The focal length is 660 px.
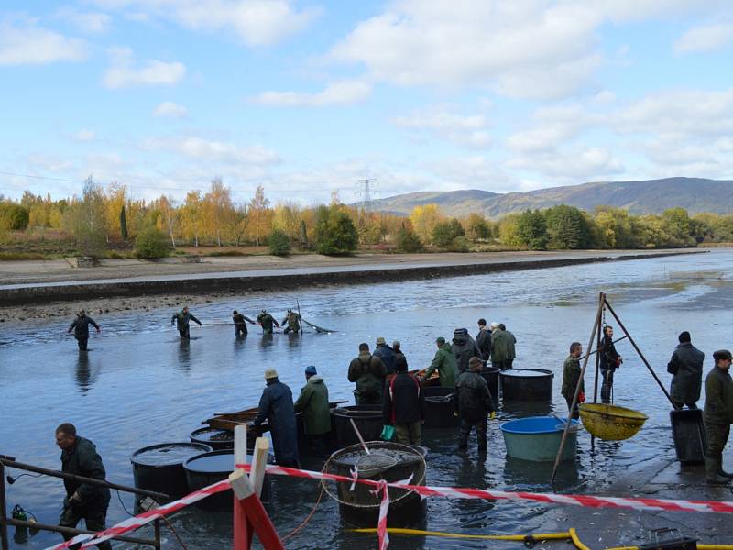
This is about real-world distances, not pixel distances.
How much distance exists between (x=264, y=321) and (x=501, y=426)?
18.4 metres

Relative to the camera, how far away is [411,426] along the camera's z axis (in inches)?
380

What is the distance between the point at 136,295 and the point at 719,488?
43.4 m

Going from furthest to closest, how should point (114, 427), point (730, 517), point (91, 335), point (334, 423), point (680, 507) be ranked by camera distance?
1. point (91, 335)
2. point (114, 427)
3. point (334, 423)
4. point (730, 517)
5. point (680, 507)

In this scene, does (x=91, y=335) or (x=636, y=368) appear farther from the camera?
(x=91, y=335)

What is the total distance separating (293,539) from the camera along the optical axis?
24.6ft

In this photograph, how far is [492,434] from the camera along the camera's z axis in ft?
37.9

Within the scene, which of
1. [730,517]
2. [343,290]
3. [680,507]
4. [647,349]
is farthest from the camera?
[343,290]

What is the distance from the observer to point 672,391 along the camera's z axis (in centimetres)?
1108

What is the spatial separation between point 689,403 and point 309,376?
628cm

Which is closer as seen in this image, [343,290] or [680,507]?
[680,507]

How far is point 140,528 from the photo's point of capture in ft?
26.8

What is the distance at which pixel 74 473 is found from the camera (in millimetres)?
6770

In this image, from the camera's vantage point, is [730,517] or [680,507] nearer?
[680,507]

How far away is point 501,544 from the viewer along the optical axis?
7.12 metres

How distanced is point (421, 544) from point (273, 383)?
3152mm

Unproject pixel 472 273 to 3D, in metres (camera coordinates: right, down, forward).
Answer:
(12.61, -0.16, 78.75)

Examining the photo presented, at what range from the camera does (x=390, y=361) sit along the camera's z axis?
1277 cm

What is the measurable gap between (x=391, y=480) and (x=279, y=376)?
36.0ft

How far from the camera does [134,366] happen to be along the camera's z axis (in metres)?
20.6

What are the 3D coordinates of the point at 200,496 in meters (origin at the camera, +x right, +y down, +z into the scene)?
(-1.45, 1.93, 5.76)

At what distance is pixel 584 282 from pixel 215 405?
5154 centimetres

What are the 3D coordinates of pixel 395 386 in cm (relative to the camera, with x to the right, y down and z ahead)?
(41, 159, 946)
